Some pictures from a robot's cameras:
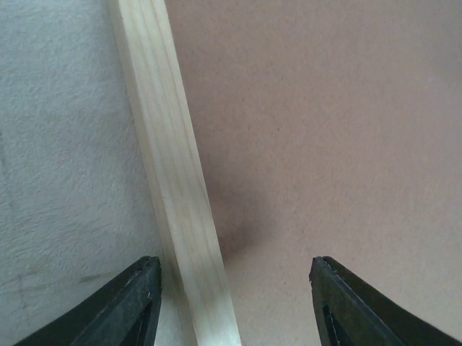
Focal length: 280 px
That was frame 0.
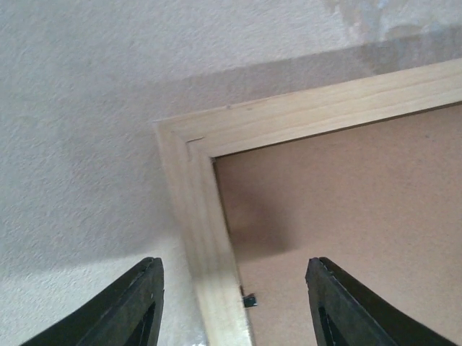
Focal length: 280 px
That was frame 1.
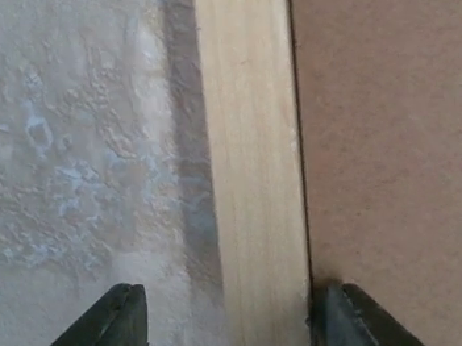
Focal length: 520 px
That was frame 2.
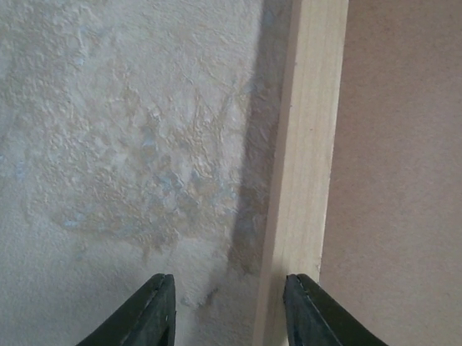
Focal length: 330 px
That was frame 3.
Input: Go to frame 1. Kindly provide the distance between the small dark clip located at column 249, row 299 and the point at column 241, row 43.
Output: Roughly 9.8 cm in a straight line.
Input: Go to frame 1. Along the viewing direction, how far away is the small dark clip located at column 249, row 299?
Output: 11.2 cm or so.
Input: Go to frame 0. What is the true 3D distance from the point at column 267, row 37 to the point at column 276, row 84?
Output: Around 2.2 cm, point to point.
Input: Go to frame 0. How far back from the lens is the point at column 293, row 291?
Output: 12.7 cm.
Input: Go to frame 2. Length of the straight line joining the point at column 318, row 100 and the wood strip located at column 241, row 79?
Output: That's roughly 1.5 cm.
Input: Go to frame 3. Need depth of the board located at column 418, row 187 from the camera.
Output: 11.0 cm from the camera.
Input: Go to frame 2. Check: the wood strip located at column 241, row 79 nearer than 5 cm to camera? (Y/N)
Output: N
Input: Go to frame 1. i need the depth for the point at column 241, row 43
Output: I'd estimate 10.4 cm.
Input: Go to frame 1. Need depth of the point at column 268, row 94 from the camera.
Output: I'd estimate 10.7 cm.
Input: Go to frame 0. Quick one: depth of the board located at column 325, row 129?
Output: Approximately 14.3 cm.
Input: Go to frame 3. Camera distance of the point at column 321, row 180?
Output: 10.0 cm or so.
